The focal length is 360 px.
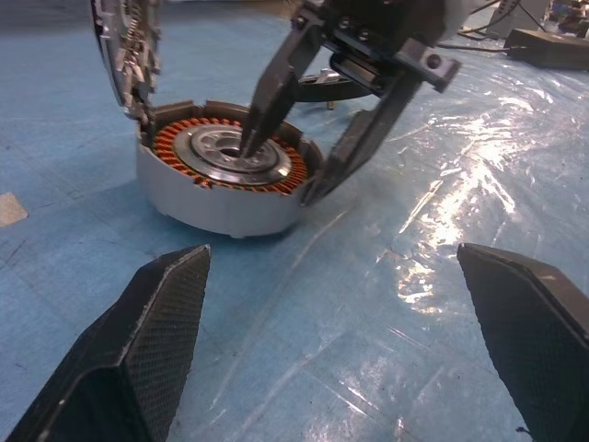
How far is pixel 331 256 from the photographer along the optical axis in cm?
17.9

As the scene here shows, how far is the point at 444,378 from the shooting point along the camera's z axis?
0.444 ft

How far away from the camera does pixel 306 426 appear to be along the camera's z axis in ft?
0.370

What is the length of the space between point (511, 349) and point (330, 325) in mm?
80

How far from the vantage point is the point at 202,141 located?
0.175 m

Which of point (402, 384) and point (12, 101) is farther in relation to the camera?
point (12, 101)

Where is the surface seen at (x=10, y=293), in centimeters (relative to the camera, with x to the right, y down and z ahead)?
(-10.9, 2.5, 13.2)

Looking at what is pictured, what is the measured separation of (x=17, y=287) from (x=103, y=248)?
0.112ft

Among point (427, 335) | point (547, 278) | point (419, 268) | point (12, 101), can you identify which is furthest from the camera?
point (12, 101)

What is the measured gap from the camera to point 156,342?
6.8 cm

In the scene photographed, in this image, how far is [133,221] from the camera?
0.174m

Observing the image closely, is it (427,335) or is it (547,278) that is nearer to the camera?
(547,278)

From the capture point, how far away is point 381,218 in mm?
212

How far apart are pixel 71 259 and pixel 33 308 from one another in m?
0.026

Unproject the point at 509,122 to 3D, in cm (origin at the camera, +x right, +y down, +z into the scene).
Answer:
(22.4, -11.2, 38.6)

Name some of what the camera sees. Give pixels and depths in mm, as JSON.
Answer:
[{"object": "lid", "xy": [130, 51], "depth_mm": 126}, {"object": "housing", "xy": [222, 180], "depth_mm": 159}]

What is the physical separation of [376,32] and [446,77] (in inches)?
1.33

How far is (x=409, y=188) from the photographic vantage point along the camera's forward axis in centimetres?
24.2
